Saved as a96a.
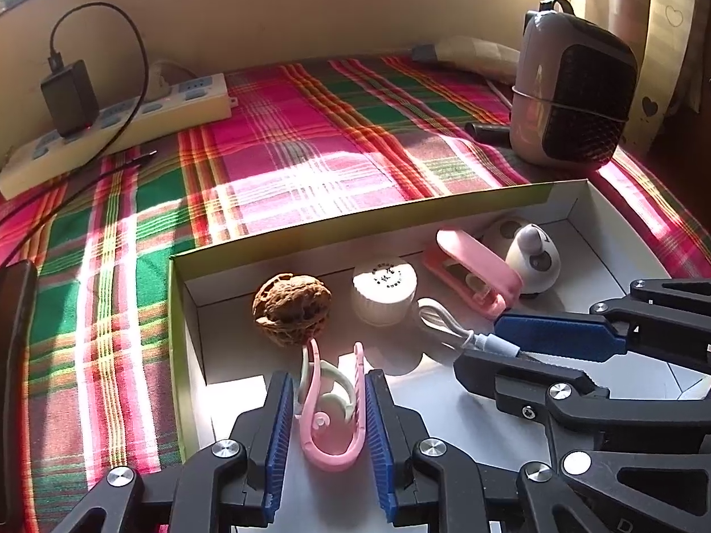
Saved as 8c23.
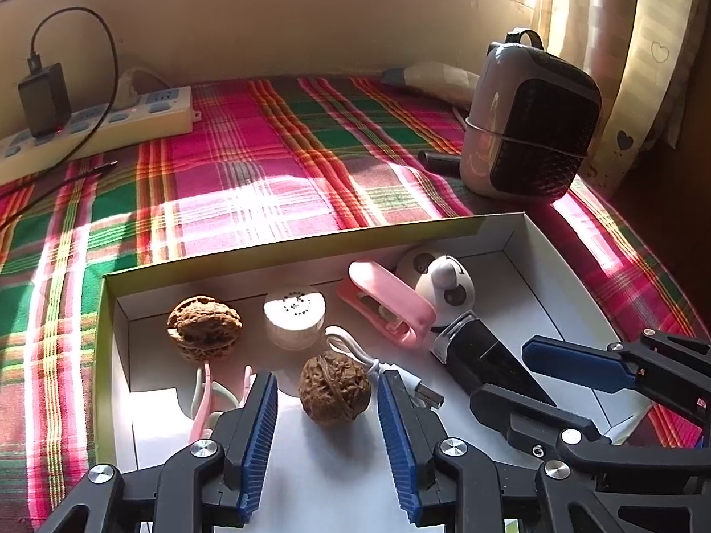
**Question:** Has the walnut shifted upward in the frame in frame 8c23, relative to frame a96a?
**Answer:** no

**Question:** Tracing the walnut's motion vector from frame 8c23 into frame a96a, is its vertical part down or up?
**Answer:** up

